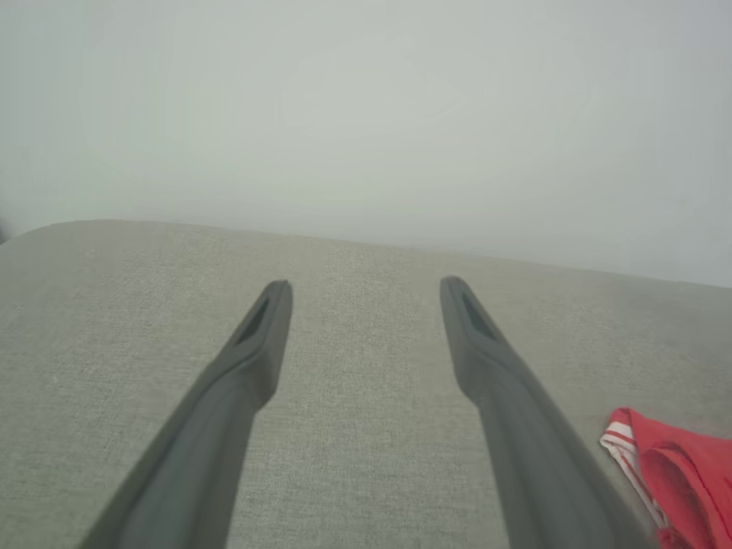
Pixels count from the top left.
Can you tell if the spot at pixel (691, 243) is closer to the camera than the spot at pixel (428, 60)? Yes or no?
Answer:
no
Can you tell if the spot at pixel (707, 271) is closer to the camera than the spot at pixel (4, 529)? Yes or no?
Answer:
no
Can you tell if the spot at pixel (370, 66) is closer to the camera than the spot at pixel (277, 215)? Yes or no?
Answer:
yes
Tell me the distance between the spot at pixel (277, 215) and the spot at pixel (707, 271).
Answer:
approx. 84.4 centimeters
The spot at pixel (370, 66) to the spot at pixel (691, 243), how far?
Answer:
approx. 67.5 centimeters
